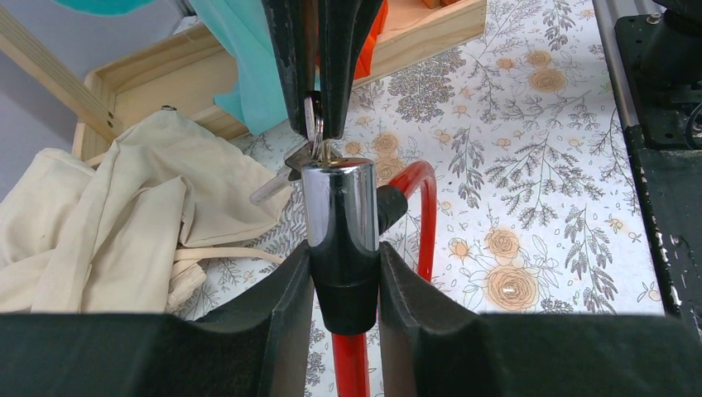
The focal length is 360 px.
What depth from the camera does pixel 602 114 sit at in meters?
0.372

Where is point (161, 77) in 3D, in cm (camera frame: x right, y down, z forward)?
(-32.2, -21.1, 59.6)

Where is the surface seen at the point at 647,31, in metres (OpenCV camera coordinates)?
(0.339, -0.197, 0.405)

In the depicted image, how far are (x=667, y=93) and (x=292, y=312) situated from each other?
0.445 metres

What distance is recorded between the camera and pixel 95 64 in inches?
22.75

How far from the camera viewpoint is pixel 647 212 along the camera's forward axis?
0.308 m

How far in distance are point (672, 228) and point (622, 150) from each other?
89 millimetres

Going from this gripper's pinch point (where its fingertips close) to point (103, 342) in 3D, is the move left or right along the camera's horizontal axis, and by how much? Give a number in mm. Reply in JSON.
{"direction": "left", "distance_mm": 21}

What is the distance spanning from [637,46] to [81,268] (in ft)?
1.991

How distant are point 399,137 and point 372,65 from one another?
11.4cm

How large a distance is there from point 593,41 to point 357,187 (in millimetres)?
472

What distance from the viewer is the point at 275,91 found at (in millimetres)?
377

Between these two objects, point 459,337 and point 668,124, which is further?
point 668,124

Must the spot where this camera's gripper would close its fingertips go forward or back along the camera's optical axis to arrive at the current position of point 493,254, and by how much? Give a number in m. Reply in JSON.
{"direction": "forward", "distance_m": 0.170}

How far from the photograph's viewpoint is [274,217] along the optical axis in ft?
1.277

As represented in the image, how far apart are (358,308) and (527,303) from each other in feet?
0.747

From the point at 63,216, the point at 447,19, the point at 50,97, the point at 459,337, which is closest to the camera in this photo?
the point at 459,337

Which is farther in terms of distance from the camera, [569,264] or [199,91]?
[199,91]

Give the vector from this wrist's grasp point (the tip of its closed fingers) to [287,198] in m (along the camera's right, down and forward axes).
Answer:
(-0.070, -0.023, 0.247)

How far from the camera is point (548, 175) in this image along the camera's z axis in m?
0.348

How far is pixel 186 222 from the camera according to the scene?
0.348 m

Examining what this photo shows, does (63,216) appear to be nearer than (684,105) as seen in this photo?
No

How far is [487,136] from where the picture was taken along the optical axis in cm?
39.0

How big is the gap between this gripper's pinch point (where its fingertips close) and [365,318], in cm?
3.5

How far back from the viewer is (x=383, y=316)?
110mm

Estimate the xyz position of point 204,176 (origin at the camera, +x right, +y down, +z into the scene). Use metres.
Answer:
(-0.177, -0.030, 0.422)

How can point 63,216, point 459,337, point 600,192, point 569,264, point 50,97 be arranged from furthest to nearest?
point 50,97
point 63,216
point 600,192
point 569,264
point 459,337
